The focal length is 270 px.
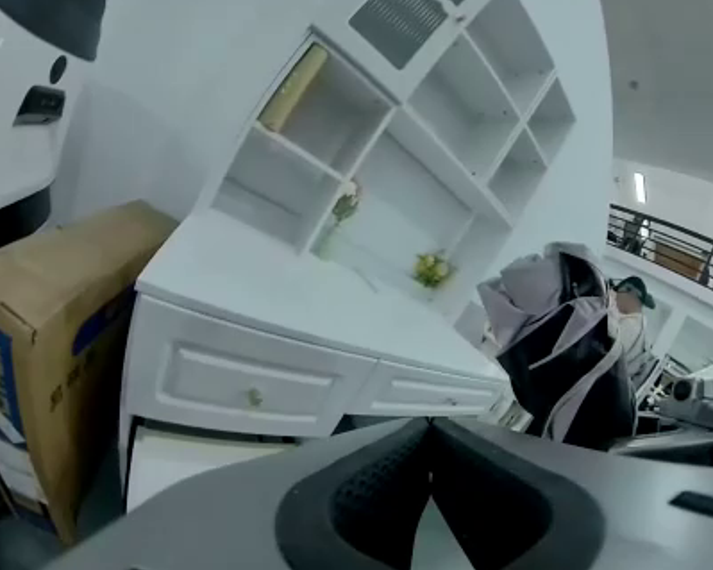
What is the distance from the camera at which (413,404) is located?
2.113 feet

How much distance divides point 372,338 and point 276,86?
61.4 cm

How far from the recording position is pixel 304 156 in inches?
26.04

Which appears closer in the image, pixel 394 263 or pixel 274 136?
pixel 274 136

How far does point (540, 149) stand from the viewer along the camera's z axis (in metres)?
0.88

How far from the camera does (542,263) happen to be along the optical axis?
0.447 feet

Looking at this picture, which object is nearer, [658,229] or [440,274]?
[440,274]

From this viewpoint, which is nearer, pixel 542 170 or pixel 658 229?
pixel 542 170

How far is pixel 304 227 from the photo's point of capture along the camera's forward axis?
829 millimetres

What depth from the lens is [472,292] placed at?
112.5 cm

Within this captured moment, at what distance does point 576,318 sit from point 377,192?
97.8 centimetres

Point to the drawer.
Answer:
(184, 460)

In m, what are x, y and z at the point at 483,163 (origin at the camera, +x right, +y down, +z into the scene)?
(0.460, -0.472, 0.893)

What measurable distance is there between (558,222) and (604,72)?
3.797 feet

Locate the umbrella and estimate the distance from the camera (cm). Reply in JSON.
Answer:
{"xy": [562, 342], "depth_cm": 12.4}

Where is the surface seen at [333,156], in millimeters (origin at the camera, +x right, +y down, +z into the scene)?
(-91, -430, 880)

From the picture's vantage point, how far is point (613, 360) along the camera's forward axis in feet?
0.35

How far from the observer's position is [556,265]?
131 millimetres

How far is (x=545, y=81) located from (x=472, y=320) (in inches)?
53.10
